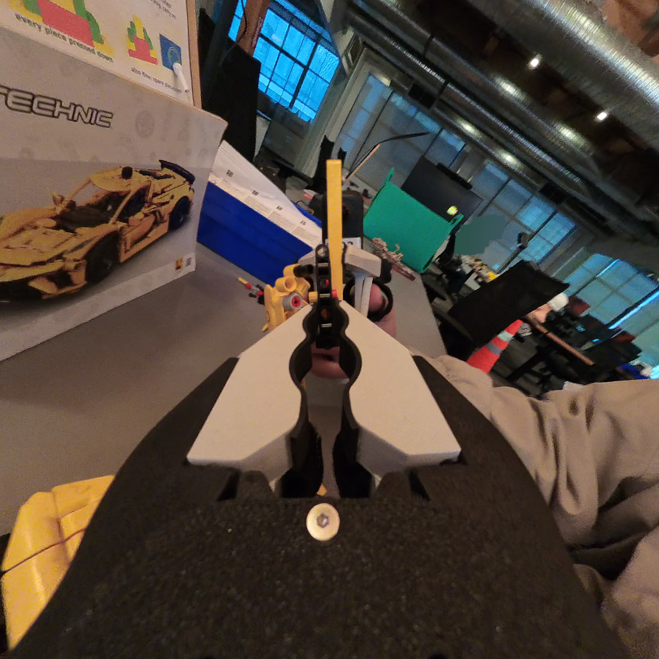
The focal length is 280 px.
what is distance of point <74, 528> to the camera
about 0.11 meters
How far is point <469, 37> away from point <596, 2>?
about 1.77 meters
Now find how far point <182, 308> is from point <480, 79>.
about 5.86 meters
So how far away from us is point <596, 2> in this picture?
about 2.61 meters
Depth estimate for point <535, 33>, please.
about 2.49 meters
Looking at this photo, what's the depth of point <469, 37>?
about 3.92 meters
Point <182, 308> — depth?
about 0.33 meters
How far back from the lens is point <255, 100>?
about 1.33 meters
